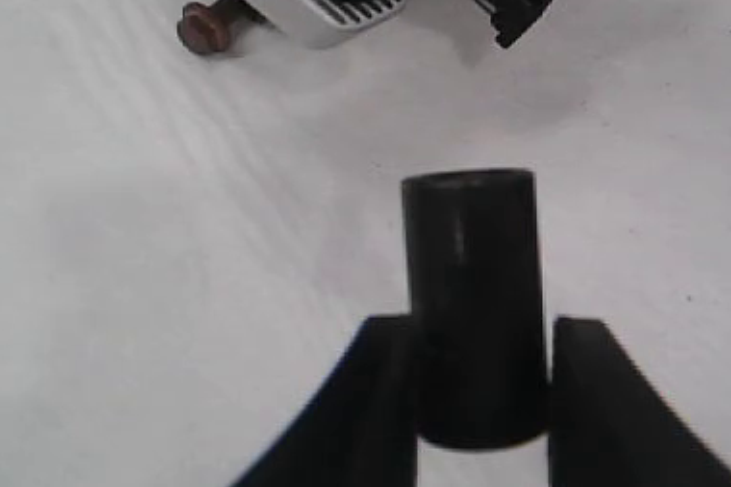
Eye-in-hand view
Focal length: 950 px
(1) In the real world, how long is the matt black cylindrical sleeve at (472,255) in mm? Spell it out.
Solution: thirty-four millimetres
(2) open gripper how much for the matt black cylindrical sleeve at (472,255) in mm? Spell it out.
Solution: seventeen millimetres
